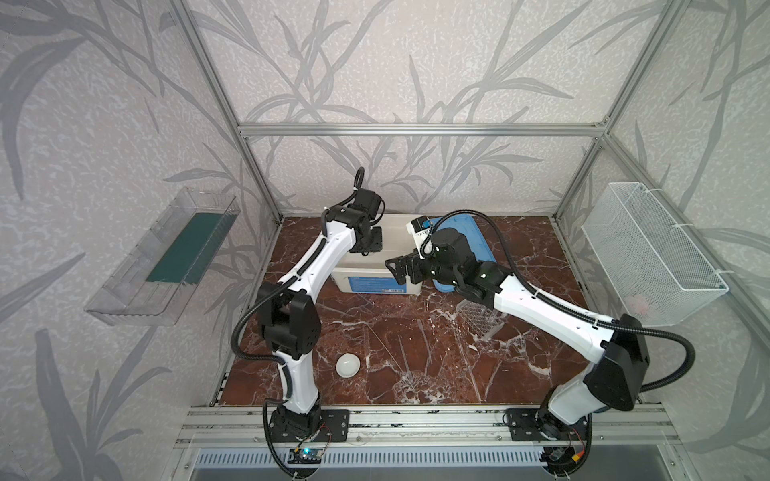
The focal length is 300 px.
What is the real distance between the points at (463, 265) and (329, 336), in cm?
53.9
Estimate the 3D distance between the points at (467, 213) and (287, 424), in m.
0.641
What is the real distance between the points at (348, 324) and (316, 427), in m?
0.306
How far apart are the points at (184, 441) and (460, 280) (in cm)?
80.6
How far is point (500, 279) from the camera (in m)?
0.549
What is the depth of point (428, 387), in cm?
81.7
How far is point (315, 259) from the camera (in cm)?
54.6
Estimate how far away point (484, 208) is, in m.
1.254
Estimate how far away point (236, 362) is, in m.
0.859
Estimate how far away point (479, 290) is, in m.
0.551
